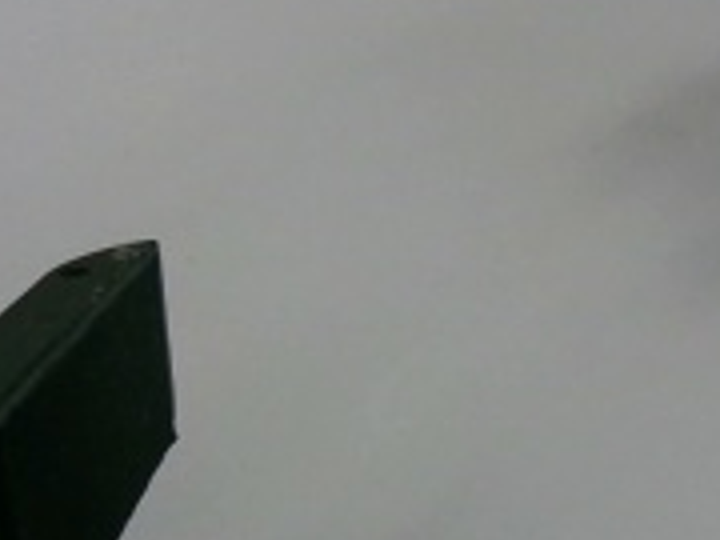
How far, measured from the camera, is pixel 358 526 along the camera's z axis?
228mm

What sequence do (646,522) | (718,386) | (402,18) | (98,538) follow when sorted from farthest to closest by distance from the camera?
(402,18) → (718,386) → (646,522) → (98,538)

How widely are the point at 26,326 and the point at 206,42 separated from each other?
34.8 cm

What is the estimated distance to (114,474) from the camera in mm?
86

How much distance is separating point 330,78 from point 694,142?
167 millimetres

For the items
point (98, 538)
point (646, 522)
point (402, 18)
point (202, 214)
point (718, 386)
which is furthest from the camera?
point (402, 18)

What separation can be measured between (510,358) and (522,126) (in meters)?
0.139

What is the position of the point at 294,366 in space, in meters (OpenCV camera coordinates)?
(-0.019, 0.029, 0.265)

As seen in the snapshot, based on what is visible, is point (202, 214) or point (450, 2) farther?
point (450, 2)

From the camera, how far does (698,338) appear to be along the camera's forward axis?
28.5cm

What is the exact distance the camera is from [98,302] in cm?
8.4

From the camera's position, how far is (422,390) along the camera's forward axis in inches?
10.28

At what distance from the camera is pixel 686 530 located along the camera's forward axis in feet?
0.763

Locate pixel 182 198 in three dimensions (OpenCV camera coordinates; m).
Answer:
(-0.064, -0.026, 0.320)

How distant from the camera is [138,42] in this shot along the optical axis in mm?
402

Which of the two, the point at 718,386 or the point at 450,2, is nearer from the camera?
the point at 718,386

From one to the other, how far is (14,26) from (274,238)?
0.612 feet

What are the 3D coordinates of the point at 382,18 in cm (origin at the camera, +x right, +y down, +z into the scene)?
(1.2, -13.0, 44.2)

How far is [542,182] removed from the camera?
347 mm

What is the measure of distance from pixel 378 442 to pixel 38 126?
194 mm

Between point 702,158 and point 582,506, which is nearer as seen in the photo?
point 582,506

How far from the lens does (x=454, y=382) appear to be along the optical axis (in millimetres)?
265

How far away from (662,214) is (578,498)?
0.468ft
